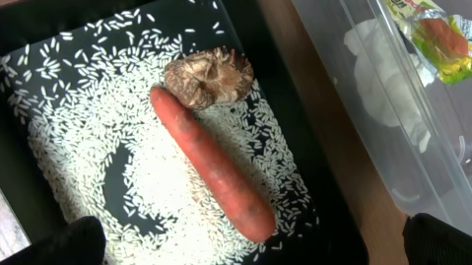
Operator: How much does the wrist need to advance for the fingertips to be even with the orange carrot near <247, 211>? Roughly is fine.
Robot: 102 mm.
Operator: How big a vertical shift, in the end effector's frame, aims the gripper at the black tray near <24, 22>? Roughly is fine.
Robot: Up by 41 mm.
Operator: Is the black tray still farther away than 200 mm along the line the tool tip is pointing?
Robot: No.
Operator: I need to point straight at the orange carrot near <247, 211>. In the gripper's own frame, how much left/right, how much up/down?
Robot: Left by 5 mm, then down by 83 mm.
